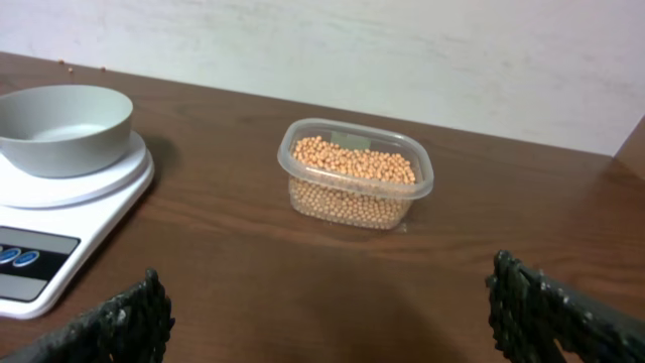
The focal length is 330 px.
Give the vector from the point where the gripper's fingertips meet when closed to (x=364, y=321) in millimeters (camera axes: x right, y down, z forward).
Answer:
(37, 81, 173)

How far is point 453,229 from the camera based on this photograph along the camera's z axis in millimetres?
379

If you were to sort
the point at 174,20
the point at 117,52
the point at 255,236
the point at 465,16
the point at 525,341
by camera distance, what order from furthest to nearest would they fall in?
1. the point at 117,52
2. the point at 174,20
3. the point at 465,16
4. the point at 255,236
5. the point at 525,341

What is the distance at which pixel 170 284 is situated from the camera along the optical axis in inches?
10.56

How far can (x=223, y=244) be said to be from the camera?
31.1 centimetres

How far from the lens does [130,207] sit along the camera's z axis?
1.036 feet

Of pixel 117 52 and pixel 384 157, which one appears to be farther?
pixel 117 52

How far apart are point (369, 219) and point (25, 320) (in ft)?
0.95

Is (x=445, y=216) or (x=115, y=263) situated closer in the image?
(x=115, y=263)

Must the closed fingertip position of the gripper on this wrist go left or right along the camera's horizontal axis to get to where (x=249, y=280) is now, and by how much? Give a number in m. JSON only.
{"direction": "left", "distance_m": 0.061}

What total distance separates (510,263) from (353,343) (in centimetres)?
19.6

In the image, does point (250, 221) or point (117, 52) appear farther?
point (117, 52)

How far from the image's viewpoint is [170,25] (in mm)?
546

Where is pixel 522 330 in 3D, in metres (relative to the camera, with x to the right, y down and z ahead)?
(0.045, 0.033, 0.071)

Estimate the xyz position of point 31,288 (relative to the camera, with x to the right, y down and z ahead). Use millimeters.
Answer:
(-205, 78, 231)

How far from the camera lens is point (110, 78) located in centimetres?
57.2

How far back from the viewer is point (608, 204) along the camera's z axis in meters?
0.48

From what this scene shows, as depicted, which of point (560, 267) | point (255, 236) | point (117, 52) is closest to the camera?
point (255, 236)

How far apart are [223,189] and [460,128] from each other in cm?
45.9

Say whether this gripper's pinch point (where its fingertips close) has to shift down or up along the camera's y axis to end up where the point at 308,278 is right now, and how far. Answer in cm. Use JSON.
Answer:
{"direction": "down", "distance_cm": 5.4}

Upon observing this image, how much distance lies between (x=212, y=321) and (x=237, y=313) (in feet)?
0.06

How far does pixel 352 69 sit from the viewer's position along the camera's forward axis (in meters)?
0.57

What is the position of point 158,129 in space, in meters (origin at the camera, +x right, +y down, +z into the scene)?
(-0.227, -0.071, 0.460)

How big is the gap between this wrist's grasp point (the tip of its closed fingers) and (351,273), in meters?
0.22

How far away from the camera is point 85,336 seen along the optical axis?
0.07 meters

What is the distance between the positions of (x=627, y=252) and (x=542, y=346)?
467 mm

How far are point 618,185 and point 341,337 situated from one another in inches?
22.16
